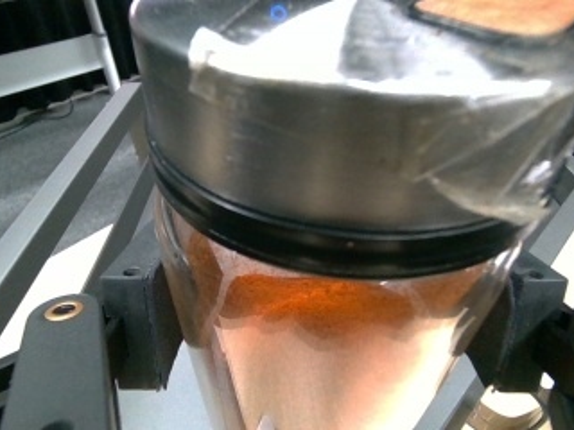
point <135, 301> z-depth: 71 mm
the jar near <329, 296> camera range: 56 mm
